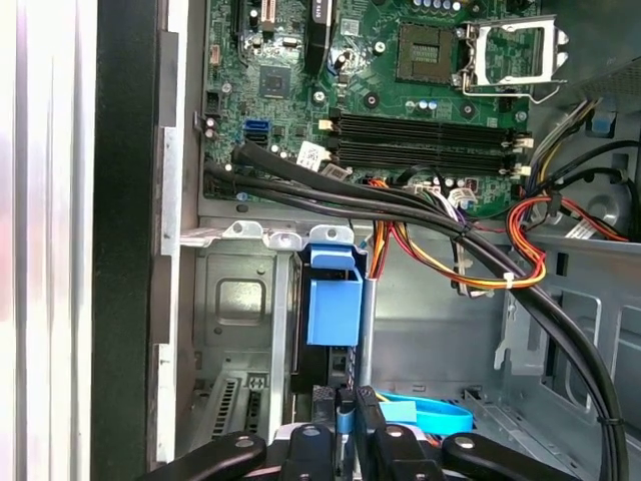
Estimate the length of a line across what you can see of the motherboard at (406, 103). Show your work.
Physical size: about 24.3 cm
Edges: (204, 95), (526, 108)
Apparent size = sqrt((526 - 204)^2 + (108 - 95)^2) = 322 px
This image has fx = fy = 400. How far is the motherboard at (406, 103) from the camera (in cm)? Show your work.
Distance = focal length * physical size / apparent size = 400 * 24.3 / 322 = 30.2 cm
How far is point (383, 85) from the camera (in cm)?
29.2
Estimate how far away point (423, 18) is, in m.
0.291
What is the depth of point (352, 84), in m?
0.290
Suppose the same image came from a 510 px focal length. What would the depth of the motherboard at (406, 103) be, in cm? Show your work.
Distance = focal length * physical size / apparent size = 510 * 24.3 / 322 = 38.5 cm
